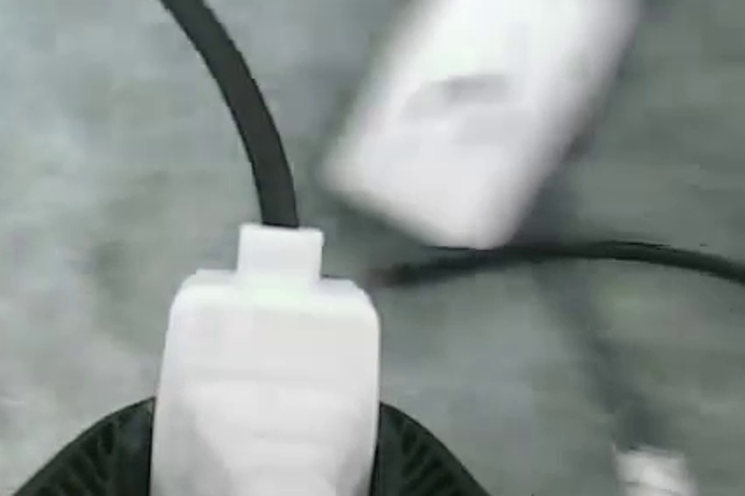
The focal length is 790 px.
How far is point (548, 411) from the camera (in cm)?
17.2
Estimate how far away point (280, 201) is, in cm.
12.6
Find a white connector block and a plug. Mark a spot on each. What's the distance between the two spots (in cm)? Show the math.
White connector block: at (270, 379), depth ≈ 11.5 cm
Plug: at (495, 70), depth ≈ 13.3 cm
Difference in the image plane ≈ 6.3 cm
Depth difference = 13.3 − 11.5 = 1.8 cm
Distance = √(difference in the image plane² + depth difference²) = √(6.3² + 1.8²) = 6.6 cm
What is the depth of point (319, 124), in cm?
15.7
